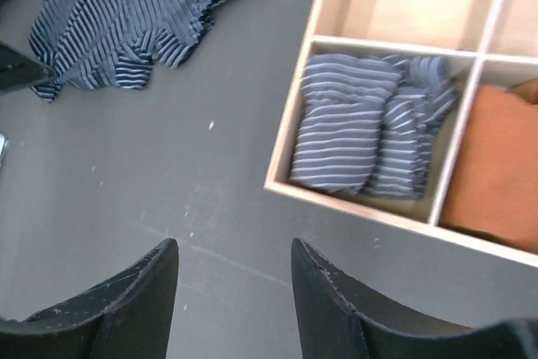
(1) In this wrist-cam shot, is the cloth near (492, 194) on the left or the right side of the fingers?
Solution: Right.
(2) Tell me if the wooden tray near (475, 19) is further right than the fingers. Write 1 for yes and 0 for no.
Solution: 1
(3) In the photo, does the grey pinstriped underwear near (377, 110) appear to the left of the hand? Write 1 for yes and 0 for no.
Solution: 0
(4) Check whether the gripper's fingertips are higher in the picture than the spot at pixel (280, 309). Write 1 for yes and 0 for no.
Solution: 1.
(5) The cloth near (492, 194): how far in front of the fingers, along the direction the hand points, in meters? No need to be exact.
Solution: About 0.06 meters.
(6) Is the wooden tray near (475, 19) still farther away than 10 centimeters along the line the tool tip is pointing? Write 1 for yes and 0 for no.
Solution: 1
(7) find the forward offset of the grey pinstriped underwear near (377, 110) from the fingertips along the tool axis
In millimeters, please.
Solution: Something like 113 millimeters.
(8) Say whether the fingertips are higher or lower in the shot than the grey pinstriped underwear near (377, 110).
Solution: In the shot, the fingertips appear lower than the grey pinstriped underwear near (377, 110).
